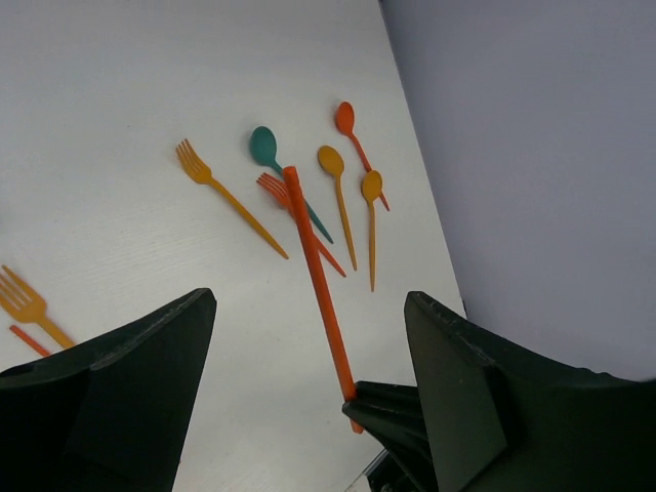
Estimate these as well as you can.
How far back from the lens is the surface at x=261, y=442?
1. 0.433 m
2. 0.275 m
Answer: 1
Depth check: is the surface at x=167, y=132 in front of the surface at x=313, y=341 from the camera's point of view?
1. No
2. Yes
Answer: 2
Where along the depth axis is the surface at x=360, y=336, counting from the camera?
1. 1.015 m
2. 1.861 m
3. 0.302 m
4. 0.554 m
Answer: 4
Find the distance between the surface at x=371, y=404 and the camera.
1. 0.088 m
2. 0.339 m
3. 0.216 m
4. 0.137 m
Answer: 3
